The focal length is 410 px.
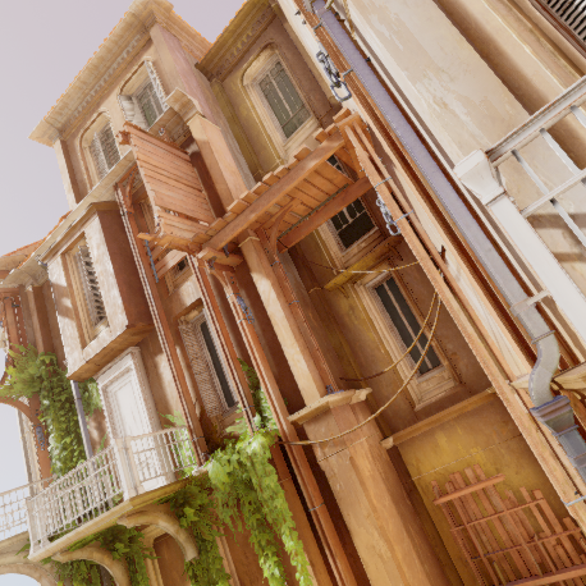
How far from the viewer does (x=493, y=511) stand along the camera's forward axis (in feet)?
24.0

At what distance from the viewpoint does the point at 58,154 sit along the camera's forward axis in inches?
553

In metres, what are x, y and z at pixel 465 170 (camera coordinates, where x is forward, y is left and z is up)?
(1.76, -0.77, 0.55)

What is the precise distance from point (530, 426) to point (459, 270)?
8.31ft

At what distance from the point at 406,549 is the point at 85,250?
1121 centimetres

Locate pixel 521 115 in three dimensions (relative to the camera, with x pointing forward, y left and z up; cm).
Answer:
(276, -164, 127)

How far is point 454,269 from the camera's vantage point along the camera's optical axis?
6.80 metres

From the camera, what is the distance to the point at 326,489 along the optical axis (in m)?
7.76

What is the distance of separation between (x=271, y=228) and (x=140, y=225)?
438 cm

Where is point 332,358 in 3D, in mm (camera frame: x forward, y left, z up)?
(9309, -918, -1490)

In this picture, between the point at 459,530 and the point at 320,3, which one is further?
the point at 459,530

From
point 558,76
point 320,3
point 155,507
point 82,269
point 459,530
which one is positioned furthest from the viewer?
point 82,269

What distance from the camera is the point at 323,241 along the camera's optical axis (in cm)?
1038

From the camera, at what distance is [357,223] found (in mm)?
10247

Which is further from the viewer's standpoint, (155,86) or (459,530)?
(155,86)

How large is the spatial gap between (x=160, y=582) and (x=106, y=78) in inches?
549

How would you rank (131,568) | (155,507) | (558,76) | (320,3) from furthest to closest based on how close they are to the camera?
(131,568) → (155,507) → (320,3) → (558,76)

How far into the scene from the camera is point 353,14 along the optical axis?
3.88 m

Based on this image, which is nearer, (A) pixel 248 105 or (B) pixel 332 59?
(B) pixel 332 59

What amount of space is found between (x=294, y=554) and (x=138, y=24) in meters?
14.1

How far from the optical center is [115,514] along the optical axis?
807cm

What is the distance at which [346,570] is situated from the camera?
7.17 metres

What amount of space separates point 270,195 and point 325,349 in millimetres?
3635
